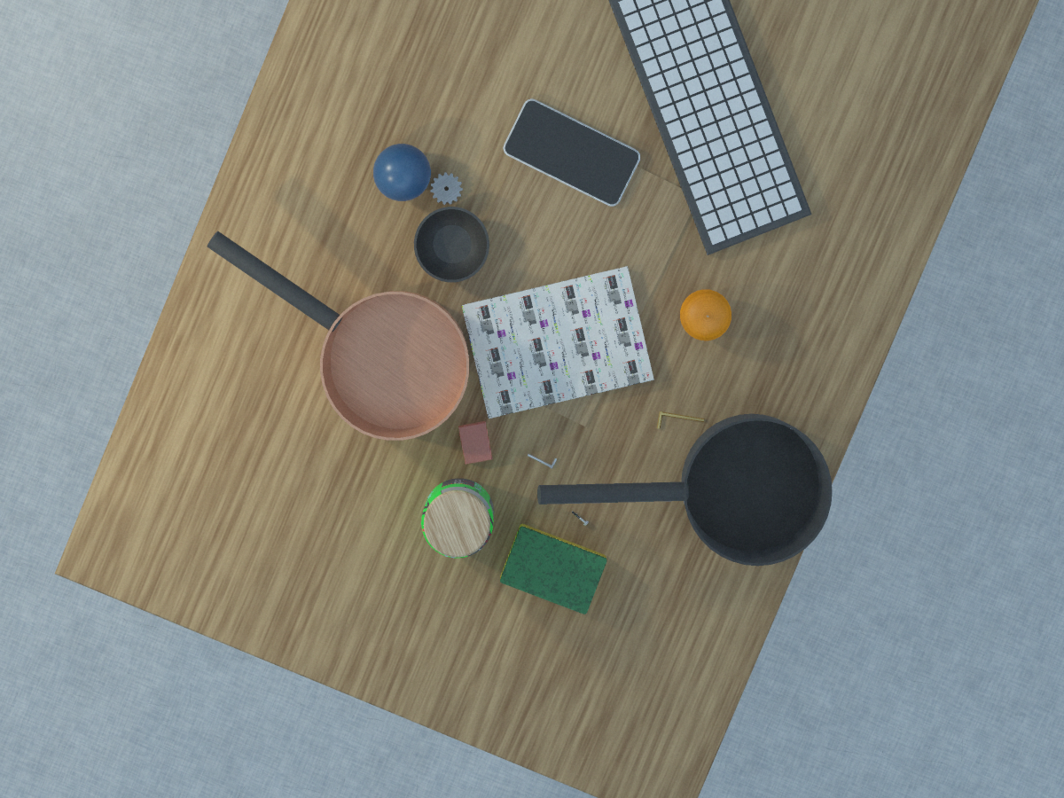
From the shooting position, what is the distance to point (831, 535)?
4.052 meters

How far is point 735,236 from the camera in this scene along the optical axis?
3.238 metres

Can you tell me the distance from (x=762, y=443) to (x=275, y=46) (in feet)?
2.405

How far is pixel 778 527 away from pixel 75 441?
1.225 metres

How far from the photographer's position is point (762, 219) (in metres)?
3.234

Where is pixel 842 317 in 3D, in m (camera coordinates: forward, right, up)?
(3.259, 0.364, 0.095)

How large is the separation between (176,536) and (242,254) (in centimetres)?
36.7

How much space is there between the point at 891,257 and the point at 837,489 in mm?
848

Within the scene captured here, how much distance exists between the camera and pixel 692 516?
128.39 inches

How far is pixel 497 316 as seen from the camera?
324.4 centimetres

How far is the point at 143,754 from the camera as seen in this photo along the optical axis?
4.073m

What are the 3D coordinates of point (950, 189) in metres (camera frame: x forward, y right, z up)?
(3.249, 0.489, 0.245)

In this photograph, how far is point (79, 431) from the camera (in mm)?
4038

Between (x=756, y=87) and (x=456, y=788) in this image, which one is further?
(x=456, y=788)

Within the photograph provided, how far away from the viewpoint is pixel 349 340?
325.3 centimetres

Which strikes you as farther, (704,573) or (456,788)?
(456,788)

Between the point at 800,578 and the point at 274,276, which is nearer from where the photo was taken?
the point at 274,276
